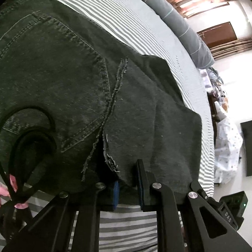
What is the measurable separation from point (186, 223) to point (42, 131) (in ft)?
0.38

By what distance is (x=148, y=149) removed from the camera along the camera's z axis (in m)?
0.14

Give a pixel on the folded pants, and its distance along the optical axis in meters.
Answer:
(80,97), 0.094 meters

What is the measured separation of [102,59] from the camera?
0.11 metres

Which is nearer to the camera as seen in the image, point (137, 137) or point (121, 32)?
point (137, 137)

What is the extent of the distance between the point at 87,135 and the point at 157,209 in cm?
7.6

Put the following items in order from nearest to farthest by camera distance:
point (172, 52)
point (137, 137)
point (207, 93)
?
point (137, 137) < point (172, 52) < point (207, 93)

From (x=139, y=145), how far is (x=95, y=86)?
0.08 m

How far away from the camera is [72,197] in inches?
2.39

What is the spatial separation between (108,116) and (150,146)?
0.211 feet

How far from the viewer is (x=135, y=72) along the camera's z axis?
5.87 inches

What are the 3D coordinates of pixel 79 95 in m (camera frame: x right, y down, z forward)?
(-0.039, -0.026, 0.093)

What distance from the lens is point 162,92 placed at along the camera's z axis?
193mm

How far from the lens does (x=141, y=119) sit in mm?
139

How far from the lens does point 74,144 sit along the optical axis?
8.8 centimetres

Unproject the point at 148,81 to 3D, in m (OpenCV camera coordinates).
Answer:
(0.034, -0.067, 0.169)

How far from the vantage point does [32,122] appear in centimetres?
6.7

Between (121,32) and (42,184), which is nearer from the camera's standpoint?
(42,184)
